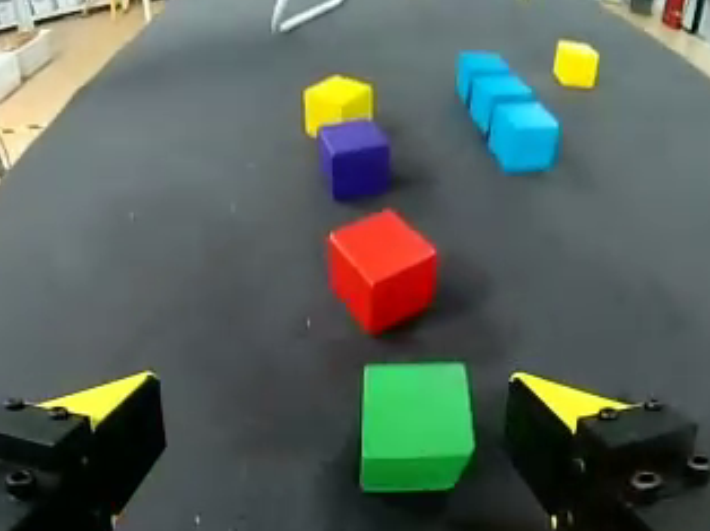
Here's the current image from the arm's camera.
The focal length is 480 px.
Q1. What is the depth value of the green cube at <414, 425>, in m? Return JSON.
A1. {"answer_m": 0.121}

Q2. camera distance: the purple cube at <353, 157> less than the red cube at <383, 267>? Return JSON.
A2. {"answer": false}

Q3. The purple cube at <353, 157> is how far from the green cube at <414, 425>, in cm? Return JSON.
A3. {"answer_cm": 14.3}

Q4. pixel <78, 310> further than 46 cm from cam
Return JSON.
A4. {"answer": false}

